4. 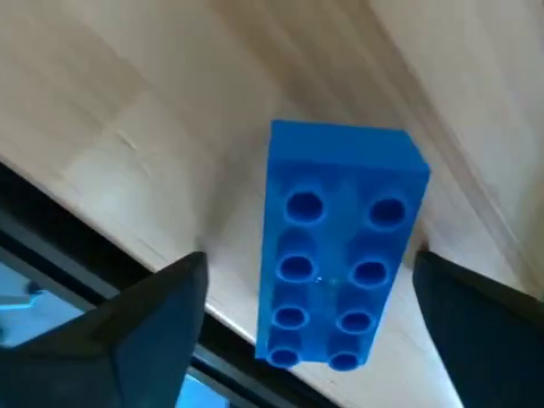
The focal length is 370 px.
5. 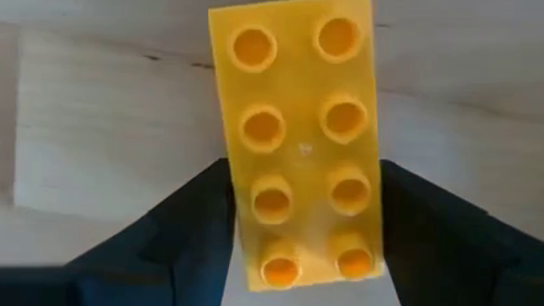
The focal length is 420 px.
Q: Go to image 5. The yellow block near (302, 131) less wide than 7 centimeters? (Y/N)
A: Y
